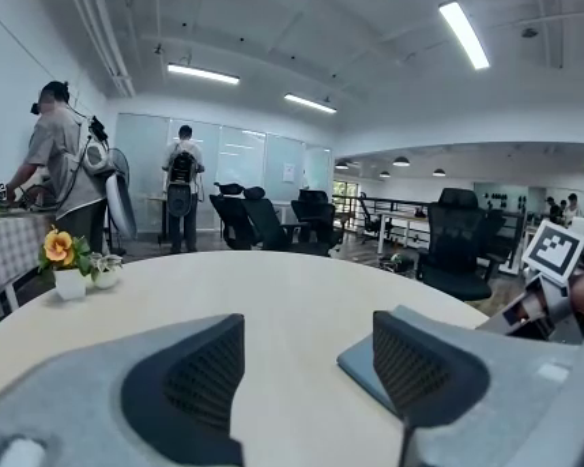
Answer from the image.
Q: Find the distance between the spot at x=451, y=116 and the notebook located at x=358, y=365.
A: 442 cm.
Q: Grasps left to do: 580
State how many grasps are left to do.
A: 580 grasps
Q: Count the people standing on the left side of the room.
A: Two people
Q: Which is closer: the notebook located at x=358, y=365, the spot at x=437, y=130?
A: The notebook located at x=358, y=365.
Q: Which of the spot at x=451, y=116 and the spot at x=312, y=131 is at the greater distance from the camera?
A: The spot at x=312, y=131.
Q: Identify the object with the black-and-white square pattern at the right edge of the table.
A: It is a square fiducial marker tag mounted on a device.
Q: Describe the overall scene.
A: A pale round table fills the foreground, with gripper jaws reaching over it and small potted plants on its left side. Behind it is a bright open office with black office chairs, frosted glass panels and ceiling lights. People wearing backpack-like gear stand on the left, and others are visible in the far right background.
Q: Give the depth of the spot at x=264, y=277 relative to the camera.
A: 58 cm.
